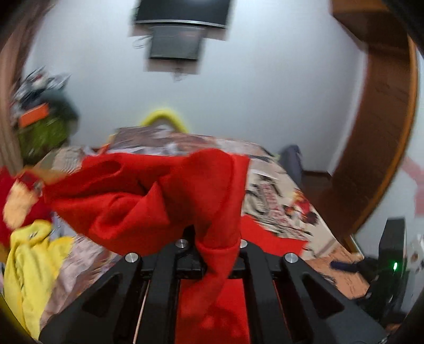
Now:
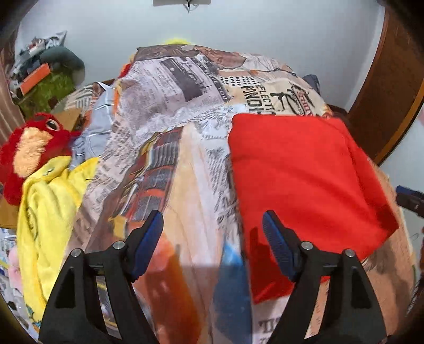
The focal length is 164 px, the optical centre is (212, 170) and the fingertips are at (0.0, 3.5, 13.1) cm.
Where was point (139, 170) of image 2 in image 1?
[105, 259]
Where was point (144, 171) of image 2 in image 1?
[109, 262]
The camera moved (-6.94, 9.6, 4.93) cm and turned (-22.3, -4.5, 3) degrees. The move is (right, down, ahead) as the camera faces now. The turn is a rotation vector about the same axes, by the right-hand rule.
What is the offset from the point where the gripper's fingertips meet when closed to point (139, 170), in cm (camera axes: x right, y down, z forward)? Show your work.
Match in image 1: (105, 259)
Lens distortion: too large to triangulate
Depth ≈ 30.0 cm
Right of the camera ≈ -14.4 cm
Down from the camera ≈ -0.2 cm
Offset = (right, down, depth) - fingertips = (-14.4, -0.2, 30.0) - (0.0, 3.5, 13.1) = (-14.4, -3.7, 16.9) cm
Between the fingers? no
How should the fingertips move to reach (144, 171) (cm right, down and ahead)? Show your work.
Match in image 1: (109, 262)
Lens distortion: too large to triangulate
Depth ≈ 29.4 cm
Right of the camera ≈ -13.1 cm
Down from the camera ≈ 0.1 cm
Offset = (right, down, depth) - fingertips = (-13.1, 0.1, 29.4) - (0.0, 3.5, 13.1) = (-13.1, -3.4, 16.3) cm
Between the fingers? no
